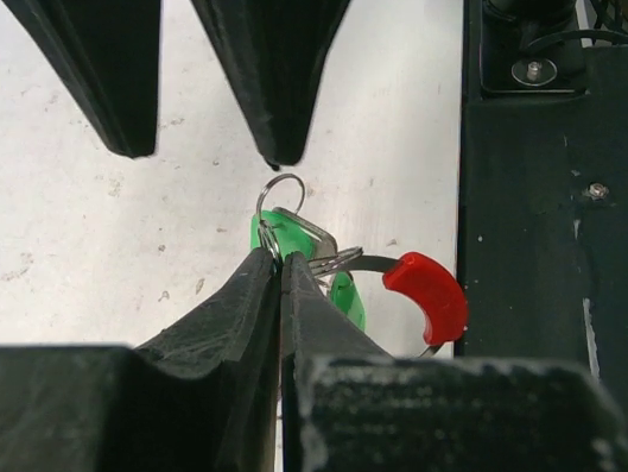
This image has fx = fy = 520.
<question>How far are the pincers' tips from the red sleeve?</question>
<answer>approx 6.3cm</answer>
